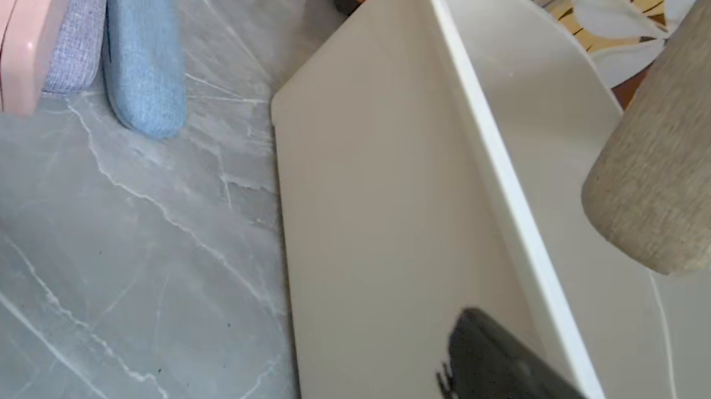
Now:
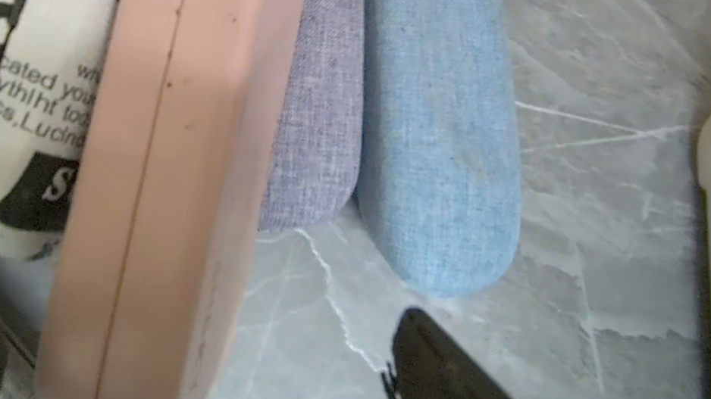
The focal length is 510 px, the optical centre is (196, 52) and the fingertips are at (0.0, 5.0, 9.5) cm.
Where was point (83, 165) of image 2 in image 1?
out of view
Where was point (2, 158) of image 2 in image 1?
out of view
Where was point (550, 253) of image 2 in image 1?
[205, 143]
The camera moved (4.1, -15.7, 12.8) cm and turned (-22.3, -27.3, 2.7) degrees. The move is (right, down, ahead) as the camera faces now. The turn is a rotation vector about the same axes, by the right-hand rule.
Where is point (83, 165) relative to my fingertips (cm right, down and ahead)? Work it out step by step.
Match in image 1: out of view, so can't triangulate
Depth by eye ≈ 9.6 cm
Right of the camera = (x - centre x) × depth / focal length = (83 - 196) × 9.6 / 510 = -2.1 cm
Down from the camera = (y - centre y) × depth / focal length = (165 - 52) × 9.6 / 510 = 2.1 cm
From the fingertips = (right, down, depth) - fingertips = (-2.1, 2.1, 9.6) - (0.0, 5.0, 9.5) = (-2.1, -2.9, 0.1) cm
If I closed now, would that point be between the fingertips? no
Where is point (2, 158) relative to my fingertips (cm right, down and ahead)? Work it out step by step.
Match in image 1: out of view, so can't triangulate
Depth by eye ≈ 9.7 cm
Right of the camera = (x - centre x) × depth / focal length = (2 - 196) × 9.7 / 510 = -3.7 cm
Down from the camera = (y - centre y) × depth / focal length = (158 - 52) × 9.7 / 510 = 2.0 cm
From the fingertips = (right, down, depth) - fingertips = (-3.7, 2.0, 9.7) - (0.0, 5.0, 9.5) = (-3.7, -3.0, 0.2) cm
If I closed now, would that point be between the fingertips? no
